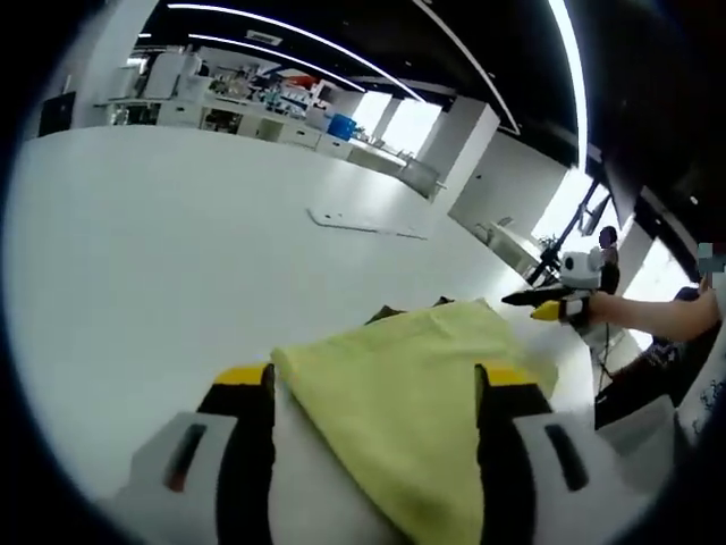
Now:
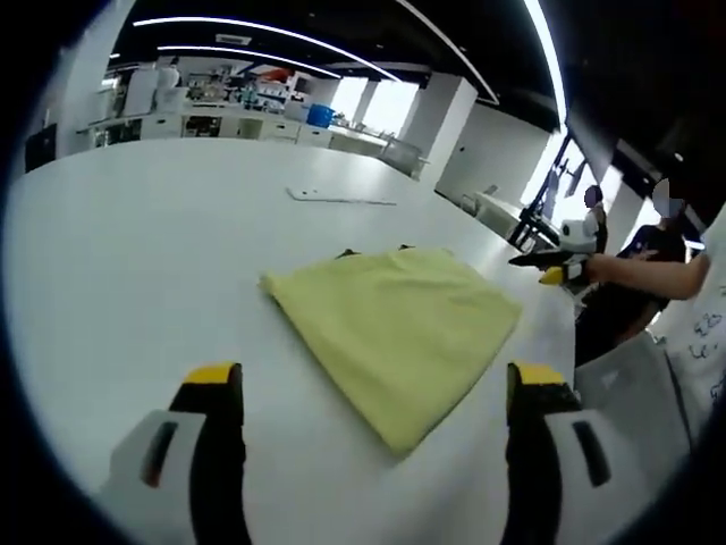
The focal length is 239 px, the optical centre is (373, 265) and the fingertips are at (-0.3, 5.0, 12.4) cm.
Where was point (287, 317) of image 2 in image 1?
[299, 404]
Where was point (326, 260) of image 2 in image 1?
[356, 325]
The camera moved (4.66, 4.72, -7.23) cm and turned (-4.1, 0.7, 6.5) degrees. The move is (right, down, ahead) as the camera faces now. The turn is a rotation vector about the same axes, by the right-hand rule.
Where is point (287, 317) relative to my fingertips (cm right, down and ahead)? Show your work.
Match in image 1: (299, 404)
Lens distortion: too large to triangulate
Depth by eye ≈ 20.7 cm
Right of the camera ≈ -7.9 cm
Down from the camera ≈ 4.8 cm
Offset = (right, down, depth) - fingertips = (-7.9, 4.8, 20.7) - (-0.3, 5.0, 12.4) = (-7.6, -0.2, 8.3) cm
Would the fingertips close on that exact spot? no
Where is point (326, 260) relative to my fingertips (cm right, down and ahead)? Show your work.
Match in image 1: (356, 325)
Lens distortion: small
Corrected for the turn = (356, 325) rotated by (4.1, -0.7, -6.5) degrees = (359, 309)
Parallax in y = 309 - 260 = 49 px
Pixels from centre = 309 - 265 = 44 px
Depth = (focal length × move down - pixels from centre × move ahead) / parallax = (239 × 4.72 - 44 × (-7.23)) / 49 = (1128.08 - (-318.12)) / 49 = 1446.2 / 49 = 29.5 cm
Right of the camera = (x - centre x) × depth / focal length = (326 - 373) × 29.5 / 239 = -5.8 cm
Down from the camera = (y - centre y) × depth / focal length = (260 - 265) × 29.5 / 239 = -0.6 cm
Offset = (right, down, depth) - fingertips = (-5.8, -0.6, 29.5) - (-0.3, 5.0, 12.4) = (-5.5, -5.6, 17.1) cm
Would the fingertips close on that exact spot? no
